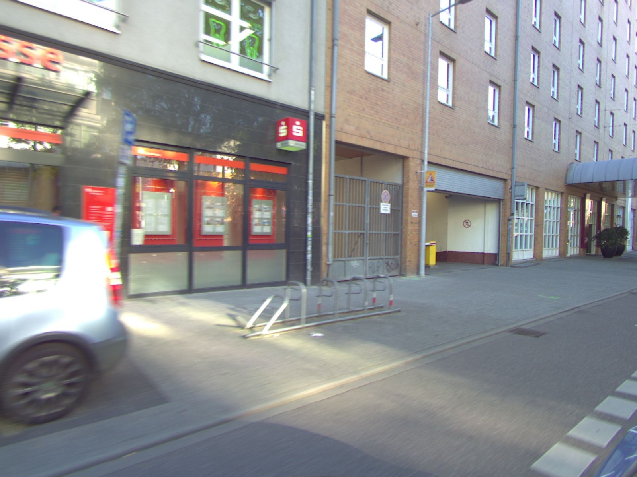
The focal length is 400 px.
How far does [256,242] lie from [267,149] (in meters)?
2.16

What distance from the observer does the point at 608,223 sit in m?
29.8

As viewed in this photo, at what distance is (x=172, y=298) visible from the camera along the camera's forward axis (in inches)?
300

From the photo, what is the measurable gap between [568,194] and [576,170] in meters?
1.43

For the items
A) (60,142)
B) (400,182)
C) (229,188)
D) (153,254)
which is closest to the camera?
(60,142)

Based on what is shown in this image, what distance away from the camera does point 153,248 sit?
7.88 metres

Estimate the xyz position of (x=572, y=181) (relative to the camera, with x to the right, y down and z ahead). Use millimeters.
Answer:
(14902, -3259, 22947)

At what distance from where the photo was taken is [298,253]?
10114 millimetres

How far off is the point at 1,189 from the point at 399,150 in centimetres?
1174

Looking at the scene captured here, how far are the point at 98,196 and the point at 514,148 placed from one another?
1743cm

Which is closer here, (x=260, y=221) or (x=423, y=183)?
(x=260, y=221)

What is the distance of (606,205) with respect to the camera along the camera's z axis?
28079mm

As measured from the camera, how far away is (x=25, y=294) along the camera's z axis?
9.75 ft

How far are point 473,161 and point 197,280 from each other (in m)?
12.1

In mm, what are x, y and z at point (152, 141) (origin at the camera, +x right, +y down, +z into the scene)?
(-3258, -1844, 7797)

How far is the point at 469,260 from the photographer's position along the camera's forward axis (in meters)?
18.9

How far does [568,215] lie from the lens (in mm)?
23279

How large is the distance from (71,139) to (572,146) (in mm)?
25799

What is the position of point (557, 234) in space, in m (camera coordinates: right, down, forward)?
(14.00, -0.22, 22.89)

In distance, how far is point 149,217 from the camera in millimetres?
8093

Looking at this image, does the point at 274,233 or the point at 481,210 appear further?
the point at 481,210

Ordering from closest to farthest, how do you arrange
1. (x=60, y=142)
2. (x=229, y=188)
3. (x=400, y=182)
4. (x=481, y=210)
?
1. (x=60, y=142)
2. (x=229, y=188)
3. (x=400, y=182)
4. (x=481, y=210)

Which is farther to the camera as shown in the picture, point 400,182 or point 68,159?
point 400,182
